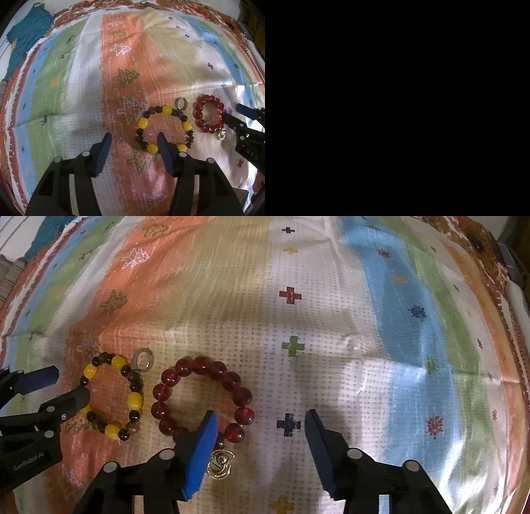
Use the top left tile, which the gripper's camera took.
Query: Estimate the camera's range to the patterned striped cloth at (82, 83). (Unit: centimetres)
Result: 15.2 centimetres
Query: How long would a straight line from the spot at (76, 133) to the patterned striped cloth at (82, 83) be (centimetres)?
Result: 8.3 centimetres
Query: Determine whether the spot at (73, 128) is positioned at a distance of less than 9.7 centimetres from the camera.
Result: Nope
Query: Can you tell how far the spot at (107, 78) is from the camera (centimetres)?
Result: 15.7 centimetres
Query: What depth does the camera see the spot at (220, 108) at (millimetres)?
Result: 136 millimetres
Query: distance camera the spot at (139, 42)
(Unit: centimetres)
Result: 18.5 centimetres
